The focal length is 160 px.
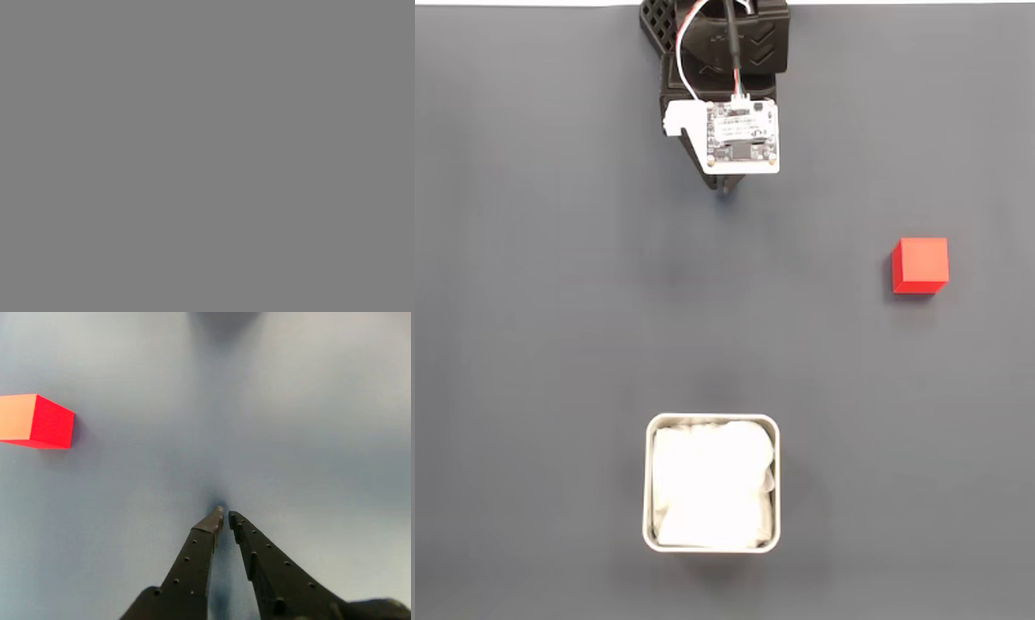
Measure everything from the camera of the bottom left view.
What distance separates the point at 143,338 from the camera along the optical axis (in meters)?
0.155

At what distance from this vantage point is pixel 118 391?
0.494 feet

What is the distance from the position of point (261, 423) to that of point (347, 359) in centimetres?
10.4

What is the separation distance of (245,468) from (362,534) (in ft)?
0.368

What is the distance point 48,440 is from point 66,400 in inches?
1.88

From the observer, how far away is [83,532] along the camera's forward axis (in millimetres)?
141

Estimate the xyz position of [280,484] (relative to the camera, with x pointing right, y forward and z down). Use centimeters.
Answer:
(7.0, 13.8, 1.7)

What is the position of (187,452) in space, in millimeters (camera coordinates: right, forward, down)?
(-12, 143, -12)

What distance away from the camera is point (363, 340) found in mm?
146

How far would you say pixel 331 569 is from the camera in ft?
0.429

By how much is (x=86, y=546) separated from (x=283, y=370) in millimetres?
240

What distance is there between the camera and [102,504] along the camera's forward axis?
143mm

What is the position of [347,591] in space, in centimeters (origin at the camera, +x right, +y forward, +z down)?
(12.2, 12.9, 10.5)

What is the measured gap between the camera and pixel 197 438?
144mm

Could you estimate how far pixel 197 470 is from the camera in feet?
0.464

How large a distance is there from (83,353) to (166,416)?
0.356ft

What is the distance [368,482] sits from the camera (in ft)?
0.443

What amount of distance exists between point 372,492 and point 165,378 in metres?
0.210
